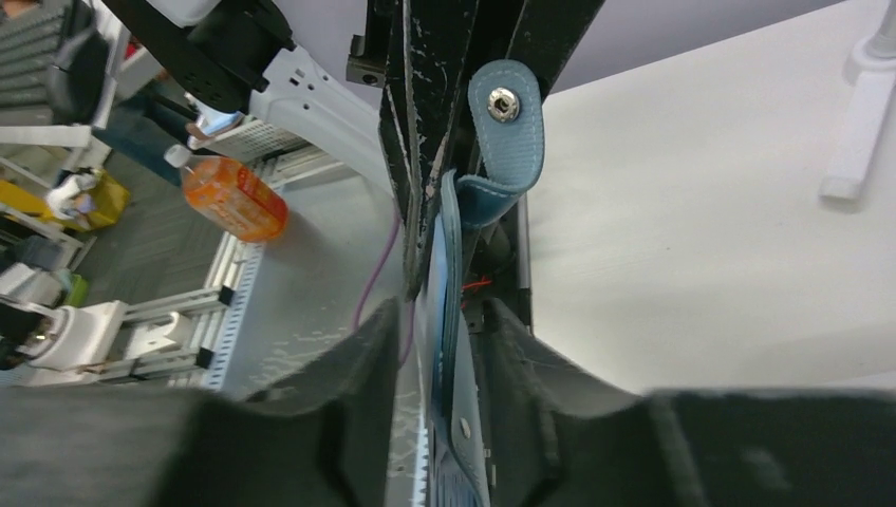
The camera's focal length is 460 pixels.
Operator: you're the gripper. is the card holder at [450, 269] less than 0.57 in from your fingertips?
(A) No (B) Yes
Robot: A
